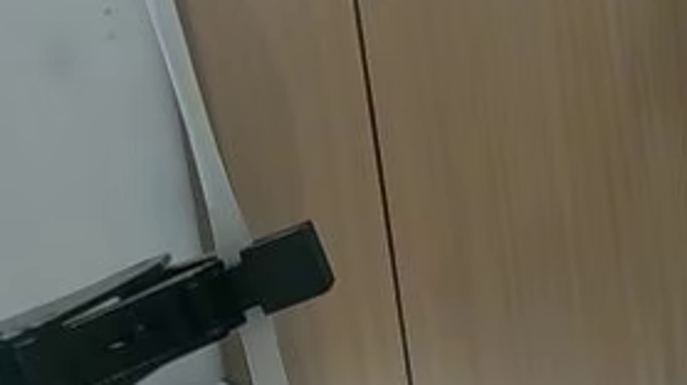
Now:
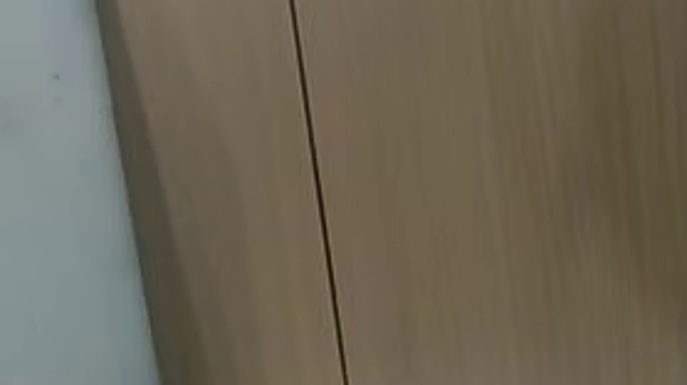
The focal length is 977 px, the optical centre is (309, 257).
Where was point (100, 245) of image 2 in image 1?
[153, 186]
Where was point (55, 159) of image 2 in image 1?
[108, 97]
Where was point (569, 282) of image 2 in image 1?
[636, 191]
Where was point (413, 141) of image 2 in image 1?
[470, 51]
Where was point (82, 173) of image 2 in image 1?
[135, 113]
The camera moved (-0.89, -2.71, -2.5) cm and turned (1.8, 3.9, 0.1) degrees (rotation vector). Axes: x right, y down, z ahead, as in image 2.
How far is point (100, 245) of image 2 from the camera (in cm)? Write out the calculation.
Match in image 1: (153, 186)
Lens distortion: small
Without the rotation = (153, 186) rotated by (-1.8, -3.9, -0.1) degrees = (84, 216)
Parallax in y = 216 - 245 = -29 px
Pixels from centre = 216 - 257 = -41 px
Depth = (focal length × move down - pixels from centre × move ahead) / parallax = (977 × (-2.71) - (-41) × (-2.5)) / (-29) = (-2647.67 - 102.5) / (-29) = -2750.17 / (-29) = 94.8 cm
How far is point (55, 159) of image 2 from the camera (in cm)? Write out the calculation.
Match in image 1: (108, 97)
Lens distortion: small
Without the rotation = (108, 97) rotated by (-1.8, -3.9, -0.1) degrees = (38, 126)
Parallax in y = 126 - 159 = -33 px
Pixels from centre = 126 - 257 = -131 px
Depth = (focal length × move down - pixels from centre × move ahead) / parallax = (977 × (-2.71) - (-131) × (-2.5)) / (-33) = (-2647.67 - 327.5) / (-33) = -2975.17 / (-33) = 90.2 cm
